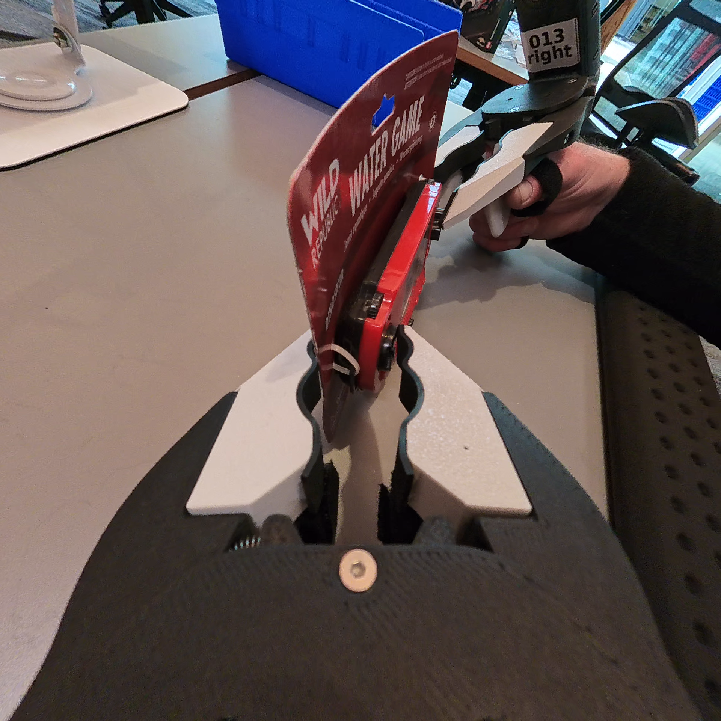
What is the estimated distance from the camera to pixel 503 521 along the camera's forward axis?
0.198 feet

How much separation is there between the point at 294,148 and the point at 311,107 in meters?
0.118

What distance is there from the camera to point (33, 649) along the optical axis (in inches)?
4.50

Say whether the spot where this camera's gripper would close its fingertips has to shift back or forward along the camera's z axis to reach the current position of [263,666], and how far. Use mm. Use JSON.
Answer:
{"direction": "back", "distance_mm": 112}

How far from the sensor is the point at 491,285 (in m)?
0.294

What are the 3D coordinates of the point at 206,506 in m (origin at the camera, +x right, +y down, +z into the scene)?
(-0.032, 0.030, 0.062)

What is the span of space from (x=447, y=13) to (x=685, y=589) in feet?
2.291

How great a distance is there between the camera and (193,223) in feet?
0.813

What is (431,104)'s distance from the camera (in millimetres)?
148

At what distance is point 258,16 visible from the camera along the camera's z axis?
1.224 feet

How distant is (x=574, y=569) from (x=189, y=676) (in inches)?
2.41

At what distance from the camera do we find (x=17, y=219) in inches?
8.31

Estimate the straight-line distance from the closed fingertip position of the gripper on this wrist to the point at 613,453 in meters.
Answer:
0.210

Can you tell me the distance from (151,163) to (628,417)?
44.9 cm

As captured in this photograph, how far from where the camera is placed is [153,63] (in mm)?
371

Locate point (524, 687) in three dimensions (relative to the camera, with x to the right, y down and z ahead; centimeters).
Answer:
(2.1, 4.1, 3.8)

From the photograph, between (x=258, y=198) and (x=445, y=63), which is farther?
(x=258, y=198)

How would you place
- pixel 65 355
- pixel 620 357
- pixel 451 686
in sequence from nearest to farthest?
pixel 451 686
pixel 65 355
pixel 620 357

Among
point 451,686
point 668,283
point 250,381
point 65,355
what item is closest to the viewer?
point 451,686

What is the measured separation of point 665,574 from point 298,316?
0.266 metres

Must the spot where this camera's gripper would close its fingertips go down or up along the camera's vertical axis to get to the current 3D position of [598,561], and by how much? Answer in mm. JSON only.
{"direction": "down", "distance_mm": 51}

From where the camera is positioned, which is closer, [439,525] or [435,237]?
[439,525]

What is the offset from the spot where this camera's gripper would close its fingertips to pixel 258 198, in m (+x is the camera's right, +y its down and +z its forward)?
(-0.096, -0.137, 0.132)

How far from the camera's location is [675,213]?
0.267 metres

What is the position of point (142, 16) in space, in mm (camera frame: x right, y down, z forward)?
(-1183, -1865, 1639)

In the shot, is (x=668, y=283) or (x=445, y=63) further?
(x=668, y=283)

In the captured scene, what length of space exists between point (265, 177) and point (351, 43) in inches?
8.55
